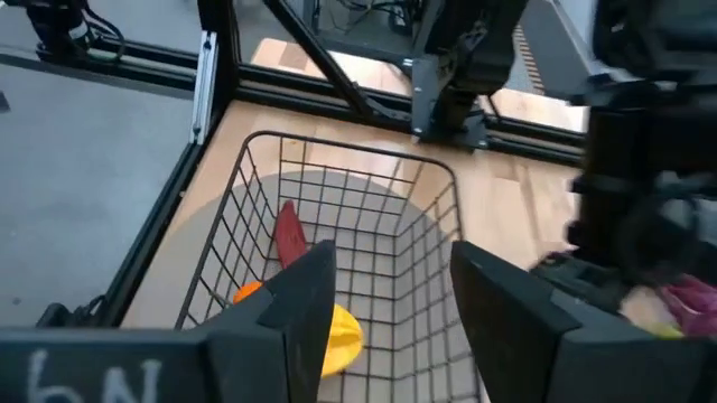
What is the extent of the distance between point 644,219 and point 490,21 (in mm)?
306

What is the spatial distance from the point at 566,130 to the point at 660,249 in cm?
47.9

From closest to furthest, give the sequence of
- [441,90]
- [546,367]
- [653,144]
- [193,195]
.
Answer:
[546,367], [653,144], [193,195], [441,90]

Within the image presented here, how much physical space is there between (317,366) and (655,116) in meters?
0.266

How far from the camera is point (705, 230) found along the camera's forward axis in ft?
0.804

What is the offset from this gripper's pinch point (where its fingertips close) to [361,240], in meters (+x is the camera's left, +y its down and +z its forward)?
(0.004, 0.030, 0.354)

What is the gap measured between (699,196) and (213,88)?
1.745 feet

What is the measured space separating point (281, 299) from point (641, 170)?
0.914ft

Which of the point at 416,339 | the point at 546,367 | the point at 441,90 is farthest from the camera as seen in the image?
the point at 441,90

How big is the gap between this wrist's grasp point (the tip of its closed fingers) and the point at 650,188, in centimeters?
23.9

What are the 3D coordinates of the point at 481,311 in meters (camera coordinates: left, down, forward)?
(-0.030, 0.026, 0.087)

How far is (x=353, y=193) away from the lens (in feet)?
1.667

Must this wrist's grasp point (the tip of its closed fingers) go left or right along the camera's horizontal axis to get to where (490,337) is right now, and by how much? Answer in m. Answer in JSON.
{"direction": "right", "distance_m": 0.020}

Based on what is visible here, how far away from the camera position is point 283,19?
48.7 cm

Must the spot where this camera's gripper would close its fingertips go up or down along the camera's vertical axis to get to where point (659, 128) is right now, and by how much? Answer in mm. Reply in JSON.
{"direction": "up", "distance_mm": 66}

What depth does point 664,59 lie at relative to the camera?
222 mm

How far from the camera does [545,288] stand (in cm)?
7.8

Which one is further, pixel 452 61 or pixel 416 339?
pixel 452 61

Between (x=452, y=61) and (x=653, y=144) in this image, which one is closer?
(x=653, y=144)

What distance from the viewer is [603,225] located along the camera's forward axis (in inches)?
10.67

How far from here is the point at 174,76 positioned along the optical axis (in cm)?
56.3

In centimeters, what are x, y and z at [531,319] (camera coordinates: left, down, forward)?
(-3.2, 2.2, 6.7)

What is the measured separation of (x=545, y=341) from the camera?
0.064 m

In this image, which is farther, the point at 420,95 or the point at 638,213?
the point at 420,95

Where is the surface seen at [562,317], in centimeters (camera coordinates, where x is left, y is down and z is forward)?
(-3.7, 2.1, 6.5)

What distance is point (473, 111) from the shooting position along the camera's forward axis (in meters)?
0.611

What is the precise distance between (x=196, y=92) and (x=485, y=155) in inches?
17.88
